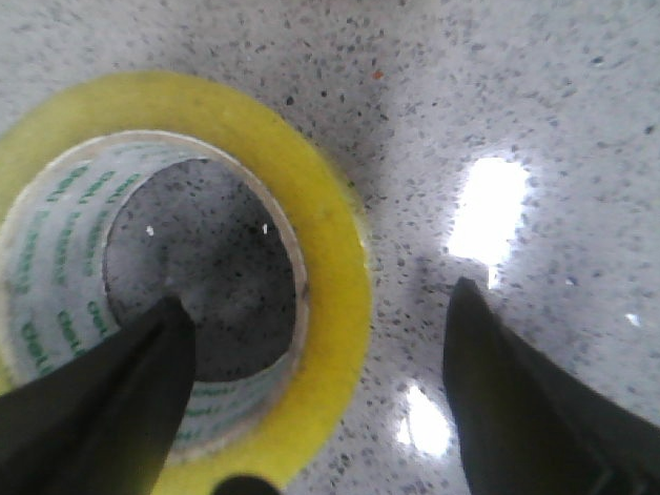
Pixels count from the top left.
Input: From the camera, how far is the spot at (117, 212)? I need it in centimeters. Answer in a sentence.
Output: The camera is 17.8cm from the spot at (117, 212).
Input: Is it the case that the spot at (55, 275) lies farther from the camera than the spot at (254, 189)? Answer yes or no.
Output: Yes.
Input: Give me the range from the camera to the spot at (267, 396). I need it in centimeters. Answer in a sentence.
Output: That's 13.0cm.
